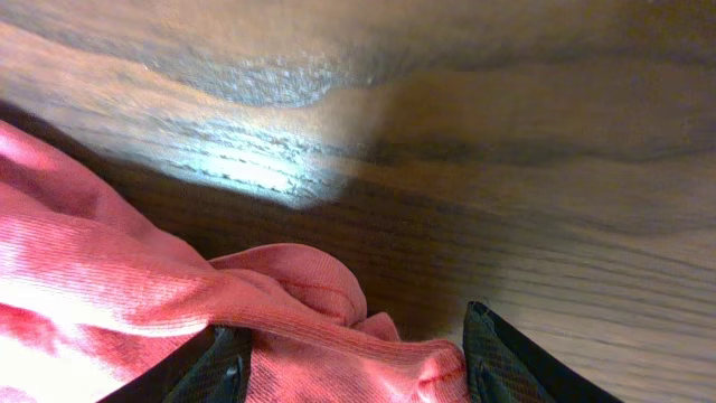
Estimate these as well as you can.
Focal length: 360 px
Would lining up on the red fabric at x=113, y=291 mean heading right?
no
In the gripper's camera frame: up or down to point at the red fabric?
up
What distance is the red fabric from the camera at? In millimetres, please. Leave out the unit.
85
